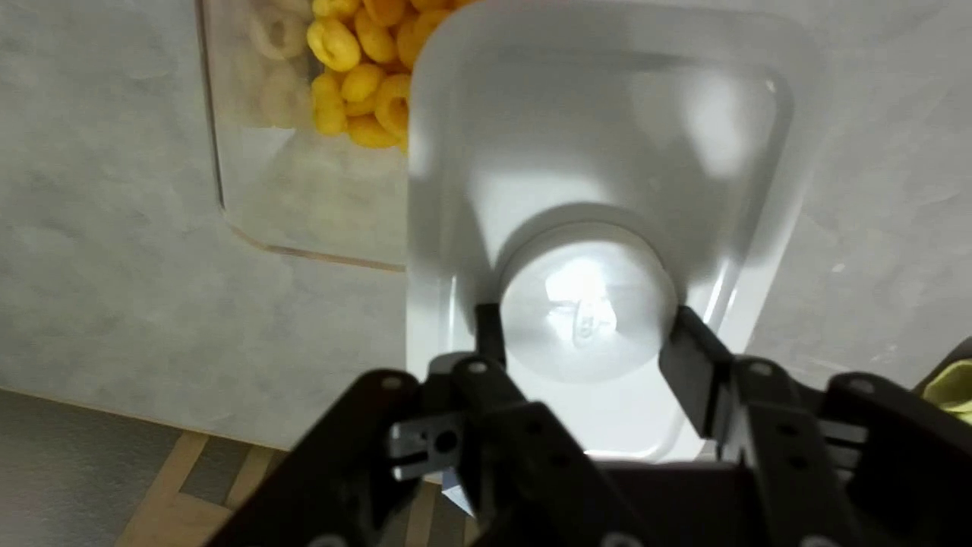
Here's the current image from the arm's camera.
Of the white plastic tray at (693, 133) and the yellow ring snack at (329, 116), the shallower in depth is the white plastic tray.
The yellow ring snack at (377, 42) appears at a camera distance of 305 mm.
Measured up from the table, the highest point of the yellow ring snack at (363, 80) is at 51 mm.
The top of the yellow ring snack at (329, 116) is 49 mm above the table.
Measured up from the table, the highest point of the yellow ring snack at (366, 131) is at 49 mm.
